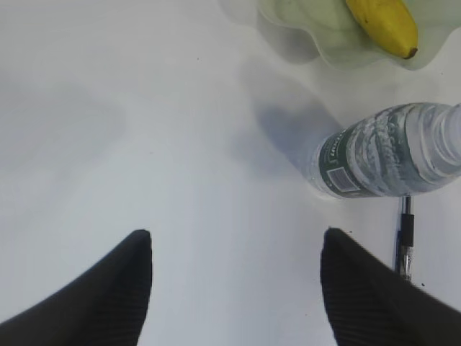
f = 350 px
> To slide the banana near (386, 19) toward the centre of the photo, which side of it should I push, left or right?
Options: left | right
right
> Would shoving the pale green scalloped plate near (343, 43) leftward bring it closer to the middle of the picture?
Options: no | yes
yes
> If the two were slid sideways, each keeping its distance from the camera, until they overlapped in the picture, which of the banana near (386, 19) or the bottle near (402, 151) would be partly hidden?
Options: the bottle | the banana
the banana
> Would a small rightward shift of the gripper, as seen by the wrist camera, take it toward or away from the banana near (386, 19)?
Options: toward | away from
toward
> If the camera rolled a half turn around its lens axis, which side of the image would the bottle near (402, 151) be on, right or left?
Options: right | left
left
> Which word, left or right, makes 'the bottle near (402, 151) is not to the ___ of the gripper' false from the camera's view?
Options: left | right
right
